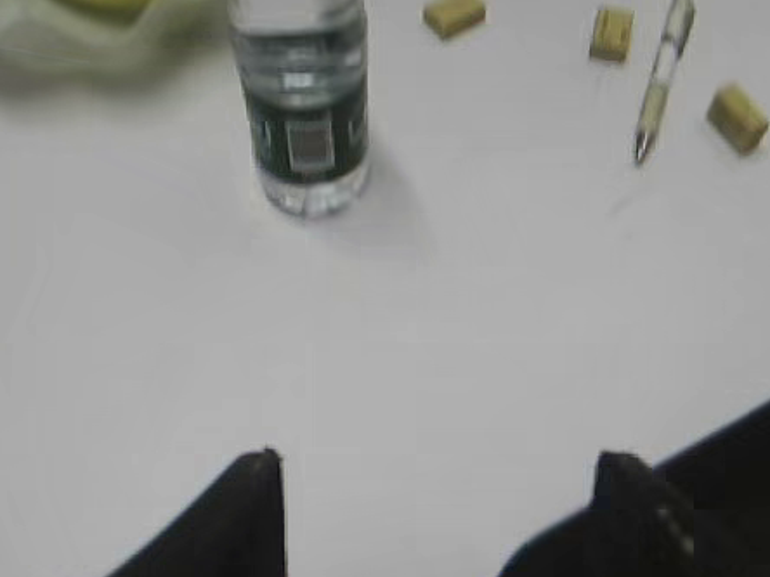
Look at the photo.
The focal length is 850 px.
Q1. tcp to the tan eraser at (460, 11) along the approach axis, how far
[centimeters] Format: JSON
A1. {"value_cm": 42.8}

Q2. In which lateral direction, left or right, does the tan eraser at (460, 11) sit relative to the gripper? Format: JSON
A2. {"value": "right"}

